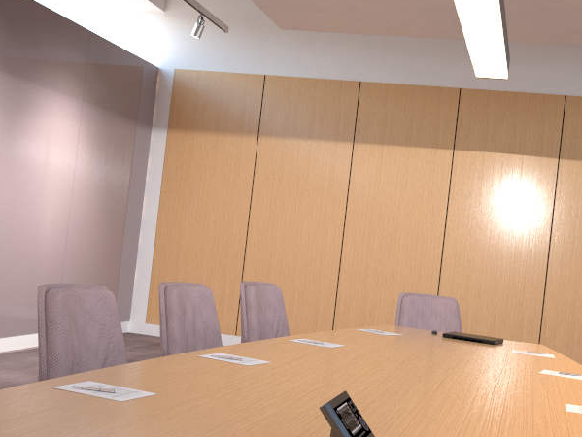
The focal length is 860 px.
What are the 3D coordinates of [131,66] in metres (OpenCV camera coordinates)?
(-1.70, -1.62, 9.37)

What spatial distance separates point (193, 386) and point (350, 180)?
6.80 m

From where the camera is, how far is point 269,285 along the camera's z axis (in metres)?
5.42

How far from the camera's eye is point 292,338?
425 centimetres

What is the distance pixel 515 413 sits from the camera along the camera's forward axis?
8.98ft

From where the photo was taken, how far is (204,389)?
102 inches

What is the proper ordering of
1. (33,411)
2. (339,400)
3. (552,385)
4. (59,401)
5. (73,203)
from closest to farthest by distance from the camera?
(339,400) → (33,411) → (59,401) → (552,385) → (73,203)

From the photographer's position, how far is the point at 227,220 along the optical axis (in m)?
9.66

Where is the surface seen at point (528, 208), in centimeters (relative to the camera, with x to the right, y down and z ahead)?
(245, -11, 877)

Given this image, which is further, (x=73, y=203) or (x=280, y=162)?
(x=280, y=162)

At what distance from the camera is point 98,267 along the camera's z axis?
9.11 m

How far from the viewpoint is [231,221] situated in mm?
9650

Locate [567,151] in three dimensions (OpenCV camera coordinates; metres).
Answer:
(2.84, -0.68, 8.70)

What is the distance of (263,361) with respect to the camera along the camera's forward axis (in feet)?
10.9

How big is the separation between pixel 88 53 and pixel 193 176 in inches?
75.2

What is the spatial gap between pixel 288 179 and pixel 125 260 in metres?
2.02

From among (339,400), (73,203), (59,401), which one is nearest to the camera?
(339,400)

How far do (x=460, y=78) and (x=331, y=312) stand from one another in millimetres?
2848

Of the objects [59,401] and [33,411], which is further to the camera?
[59,401]

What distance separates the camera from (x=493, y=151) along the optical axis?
29.2 feet

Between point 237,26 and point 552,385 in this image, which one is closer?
point 552,385

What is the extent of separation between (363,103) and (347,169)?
736 millimetres

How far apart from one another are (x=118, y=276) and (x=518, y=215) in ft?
14.3
